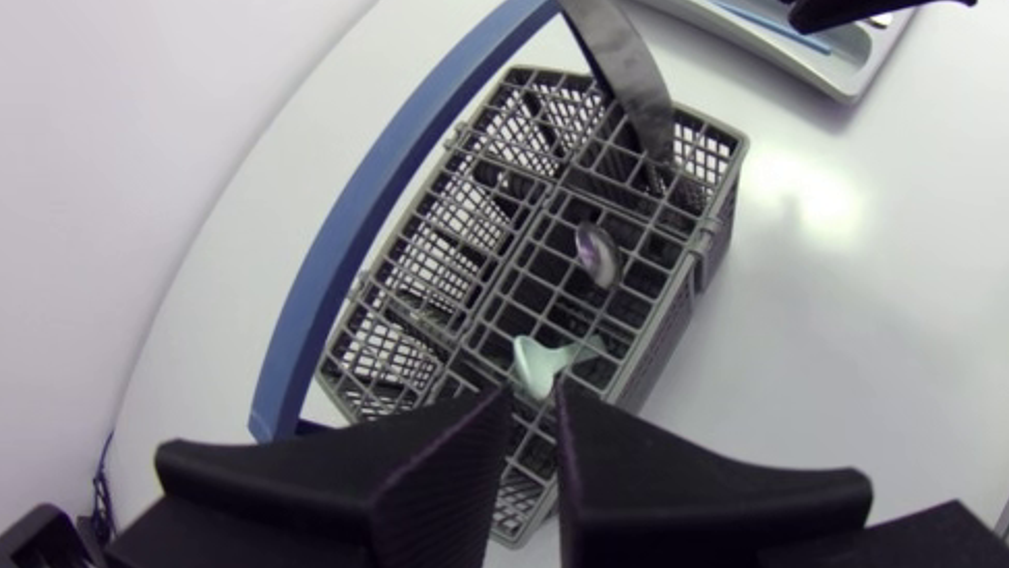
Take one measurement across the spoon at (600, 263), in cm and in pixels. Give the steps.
True size: about 2.6 cm
Endpoints: (581, 224), (612, 285)
Apparent size = sqrt((612 - 581)^2 + (285 - 224)^2) = 68 px
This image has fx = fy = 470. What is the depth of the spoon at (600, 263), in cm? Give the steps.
Depth = focal length * true size / apparent size = 470 * 2.6 / 68 = 18.0 cm
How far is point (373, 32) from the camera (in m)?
0.530
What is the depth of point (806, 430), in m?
0.258
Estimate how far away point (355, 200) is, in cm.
12.5
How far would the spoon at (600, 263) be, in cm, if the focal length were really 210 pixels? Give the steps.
Depth = focal length * true size / apparent size = 210 * 2.6 / 68 = 8.0 cm
